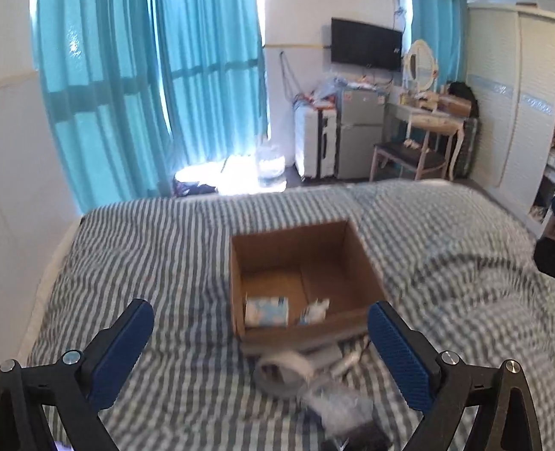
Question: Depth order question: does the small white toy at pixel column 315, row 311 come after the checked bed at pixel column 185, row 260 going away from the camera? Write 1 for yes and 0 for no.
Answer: 0

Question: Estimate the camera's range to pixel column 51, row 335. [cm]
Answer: 33.3 centimetres

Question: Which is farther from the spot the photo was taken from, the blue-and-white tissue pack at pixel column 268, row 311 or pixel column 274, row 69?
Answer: Pixel column 274, row 69

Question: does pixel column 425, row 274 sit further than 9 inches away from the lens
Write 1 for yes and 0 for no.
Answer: 1

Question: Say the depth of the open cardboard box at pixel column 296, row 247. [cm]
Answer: 48.7 centimetres

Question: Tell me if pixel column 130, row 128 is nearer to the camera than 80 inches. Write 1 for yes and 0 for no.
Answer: 1

